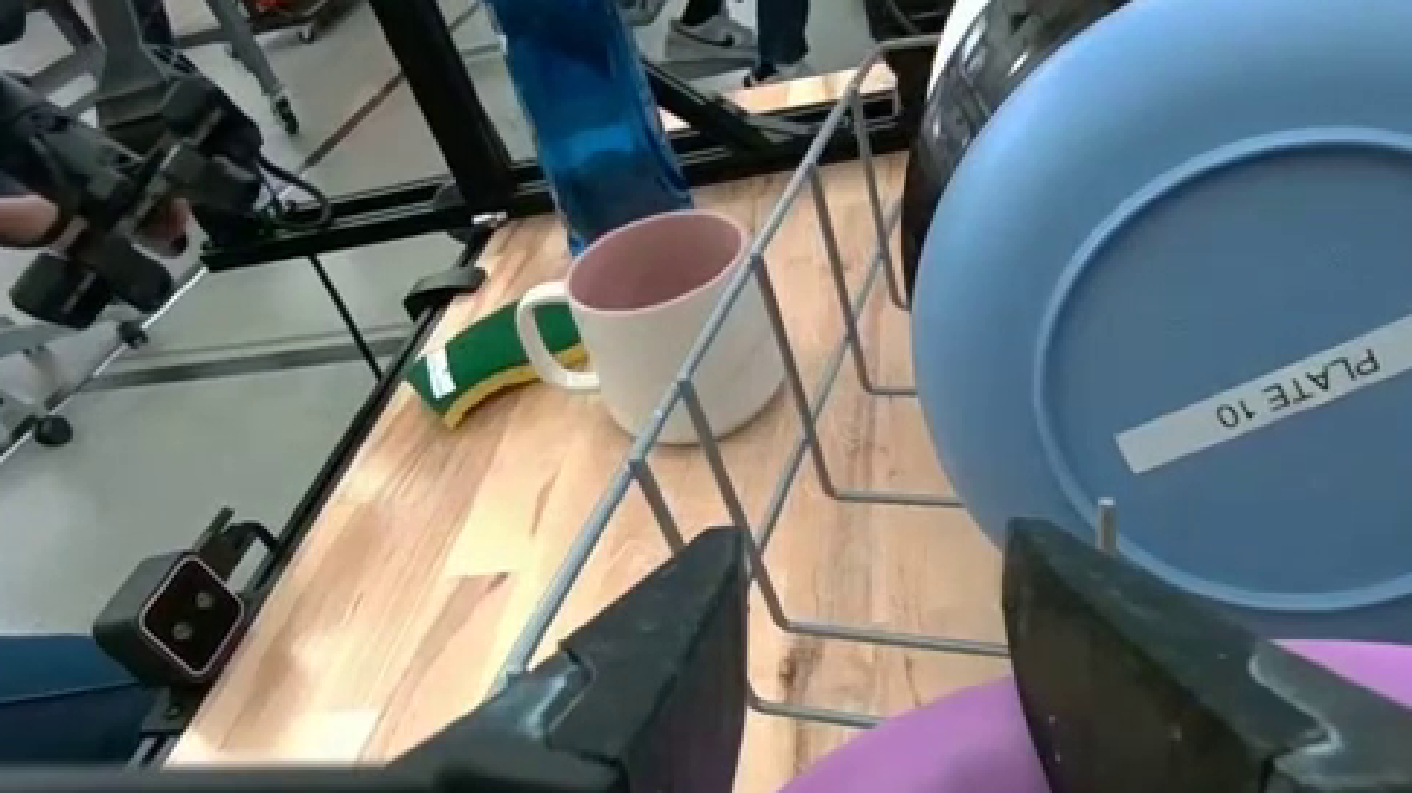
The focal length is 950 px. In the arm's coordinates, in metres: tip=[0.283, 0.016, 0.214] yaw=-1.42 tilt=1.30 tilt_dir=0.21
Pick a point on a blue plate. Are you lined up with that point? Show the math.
Blue plate: pixel (1320, 306)
Where the gripper would land if lowered vertically: below the picture
Offset right in the picture ≈ 0.098 m
Offset up in the picture ≈ 0.106 m
Picture right, in the arm's axes = (cos(yaw), sin(yaw)) = (cos(-1.42), sin(-1.42)) = (0.150, -0.989)
Picture up, in the arm's axes = (-sin(yaw), cos(yaw)) = (0.989, 0.150)
Move = offset right × picture right + offset up × picture up = 0.098 × (0.150, -0.989) + 0.106 × (0.989, 0.150) = (0.120, -0.081) m
New position = tip + move = (0.283, 0.016) + (0.120, -0.081) = (0.403, -0.065) m
Distance to move = √(0.120² + (-0.081)²) = 0.145 m
Lined up (within 0.02 m)? 0.145 ≥ 0.02, so no
